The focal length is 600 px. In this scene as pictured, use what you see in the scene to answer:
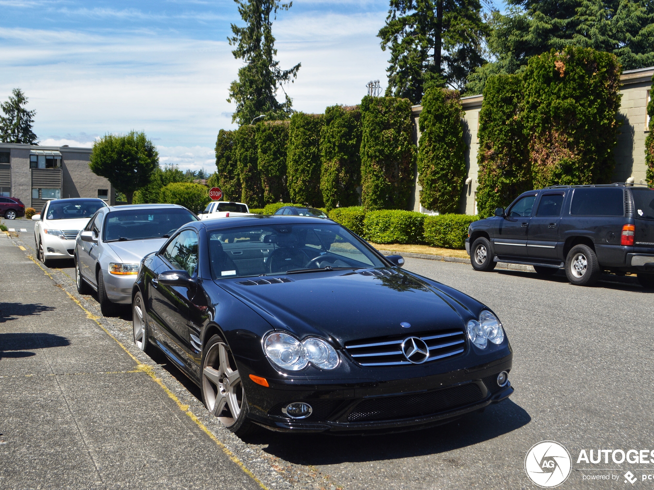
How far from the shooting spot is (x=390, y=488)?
322cm

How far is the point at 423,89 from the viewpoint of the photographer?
41152 millimetres

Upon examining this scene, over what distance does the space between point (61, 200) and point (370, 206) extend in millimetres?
13947

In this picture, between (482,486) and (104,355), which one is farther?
(104,355)

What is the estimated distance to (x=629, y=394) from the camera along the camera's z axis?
4.87m

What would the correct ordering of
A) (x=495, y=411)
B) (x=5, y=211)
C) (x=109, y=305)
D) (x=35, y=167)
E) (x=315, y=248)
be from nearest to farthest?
(x=495, y=411) < (x=315, y=248) < (x=109, y=305) < (x=5, y=211) < (x=35, y=167)

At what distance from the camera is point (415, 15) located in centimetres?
4084

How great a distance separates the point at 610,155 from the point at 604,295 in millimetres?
8271

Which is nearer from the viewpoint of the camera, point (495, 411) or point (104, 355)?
point (495, 411)

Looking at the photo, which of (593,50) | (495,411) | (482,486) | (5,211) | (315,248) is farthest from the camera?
(5,211)

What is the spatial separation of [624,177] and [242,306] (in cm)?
1677

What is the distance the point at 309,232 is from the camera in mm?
5337

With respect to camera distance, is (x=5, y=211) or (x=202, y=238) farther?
(x=5, y=211)

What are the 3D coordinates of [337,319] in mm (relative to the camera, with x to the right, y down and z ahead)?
(62, 462, 3717)

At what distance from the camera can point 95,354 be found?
6.00 meters

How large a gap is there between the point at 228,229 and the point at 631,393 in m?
3.62

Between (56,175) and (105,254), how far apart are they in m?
66.4

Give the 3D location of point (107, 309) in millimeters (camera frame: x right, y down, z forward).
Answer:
(-3001, 887, 8235)

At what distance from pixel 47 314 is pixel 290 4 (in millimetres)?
52290

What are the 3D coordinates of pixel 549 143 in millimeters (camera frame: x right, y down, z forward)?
(6630, -3027, 17902)

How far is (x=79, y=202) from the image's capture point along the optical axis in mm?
15777

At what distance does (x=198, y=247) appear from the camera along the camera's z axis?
5150 millimetres

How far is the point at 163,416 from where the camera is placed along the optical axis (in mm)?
4272
